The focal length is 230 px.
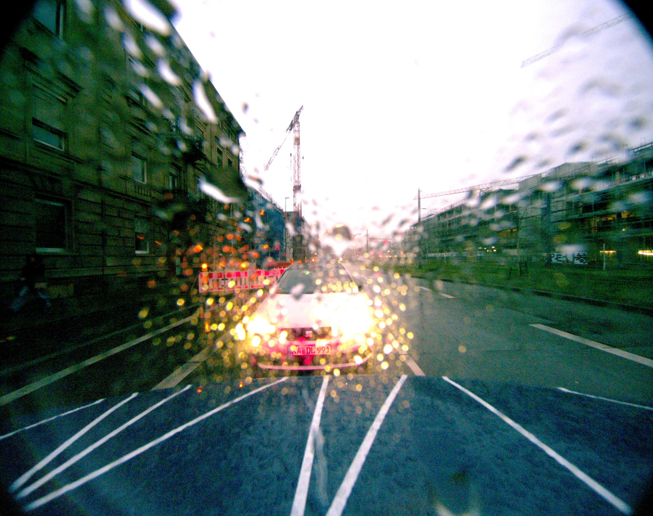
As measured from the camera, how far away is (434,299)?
831cm

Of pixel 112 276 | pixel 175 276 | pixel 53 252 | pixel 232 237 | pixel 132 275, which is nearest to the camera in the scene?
pixel 53 252

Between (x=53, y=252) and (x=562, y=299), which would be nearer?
(x=562, y=299)

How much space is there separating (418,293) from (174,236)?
593 inches

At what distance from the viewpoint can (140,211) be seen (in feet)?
37.5

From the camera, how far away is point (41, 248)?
770cm

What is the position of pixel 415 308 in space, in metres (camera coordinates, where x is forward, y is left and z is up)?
(7.07, -2.71, -1.48)

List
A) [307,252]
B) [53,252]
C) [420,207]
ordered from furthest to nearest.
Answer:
[307,252], [420,207], [53,252]

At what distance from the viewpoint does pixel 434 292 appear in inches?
392

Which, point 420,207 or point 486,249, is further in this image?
point 486,249

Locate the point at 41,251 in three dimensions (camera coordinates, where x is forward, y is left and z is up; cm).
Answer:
(774, 964, 30)

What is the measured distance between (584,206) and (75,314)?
7028 centimetres

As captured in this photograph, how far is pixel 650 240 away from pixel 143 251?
70.2 meters

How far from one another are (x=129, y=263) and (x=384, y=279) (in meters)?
14.2

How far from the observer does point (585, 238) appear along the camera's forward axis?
131ft

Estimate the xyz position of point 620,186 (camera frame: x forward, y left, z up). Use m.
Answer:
(35.65, -45.45, 11.56)

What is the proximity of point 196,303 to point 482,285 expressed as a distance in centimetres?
1256

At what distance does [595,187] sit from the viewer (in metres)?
40.1

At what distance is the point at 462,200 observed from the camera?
79618mm

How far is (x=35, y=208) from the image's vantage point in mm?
7549

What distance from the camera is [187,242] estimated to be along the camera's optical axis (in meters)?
15.5

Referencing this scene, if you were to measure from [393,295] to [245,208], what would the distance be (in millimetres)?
21519

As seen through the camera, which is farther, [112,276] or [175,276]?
[175,276]
